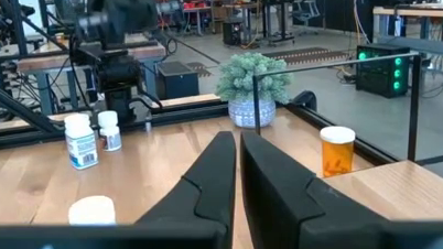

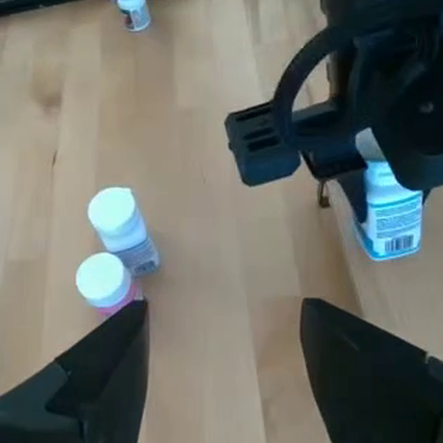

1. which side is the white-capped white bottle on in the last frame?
Left.
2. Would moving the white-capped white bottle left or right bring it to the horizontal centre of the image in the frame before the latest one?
Right.
